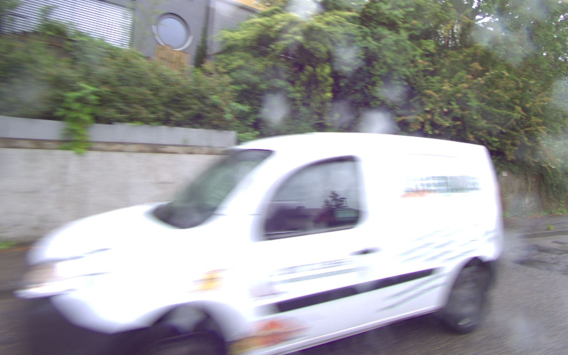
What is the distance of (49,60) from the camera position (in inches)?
274

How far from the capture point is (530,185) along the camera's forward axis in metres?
12.7

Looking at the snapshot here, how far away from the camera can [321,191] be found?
2679mm

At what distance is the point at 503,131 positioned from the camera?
1165cm

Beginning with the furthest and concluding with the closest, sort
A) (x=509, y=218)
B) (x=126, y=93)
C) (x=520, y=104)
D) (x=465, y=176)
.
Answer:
(x=520, y=104)
(x=126, y=93)
(x=509, y=218)
(x=465, y=176)

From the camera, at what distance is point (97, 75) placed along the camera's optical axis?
21.5ft

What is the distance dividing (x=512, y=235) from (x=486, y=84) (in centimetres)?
810

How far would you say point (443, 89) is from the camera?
29.3ft

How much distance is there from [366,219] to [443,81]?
731 centimetres

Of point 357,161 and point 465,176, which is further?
point 465,176

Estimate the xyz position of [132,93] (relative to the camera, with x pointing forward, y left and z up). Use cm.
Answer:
(687, 283, 150)

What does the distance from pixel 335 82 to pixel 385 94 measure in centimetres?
151

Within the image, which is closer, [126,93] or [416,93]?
[126,93]

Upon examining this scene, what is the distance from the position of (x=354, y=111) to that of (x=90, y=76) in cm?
633

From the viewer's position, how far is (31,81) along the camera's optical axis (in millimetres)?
6173

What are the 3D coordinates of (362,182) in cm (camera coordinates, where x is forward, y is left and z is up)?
(302, -65, -4)

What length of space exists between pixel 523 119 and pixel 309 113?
23.4 feet

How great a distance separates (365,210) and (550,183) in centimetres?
1332

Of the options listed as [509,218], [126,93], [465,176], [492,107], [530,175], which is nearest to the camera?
[465,176]

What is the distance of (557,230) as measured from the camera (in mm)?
9307

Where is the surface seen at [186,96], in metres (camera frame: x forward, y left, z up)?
(7.41, 1.97, 1.57)

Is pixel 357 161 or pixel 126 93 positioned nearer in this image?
pixel 357 161

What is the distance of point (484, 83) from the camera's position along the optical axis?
33.6ft
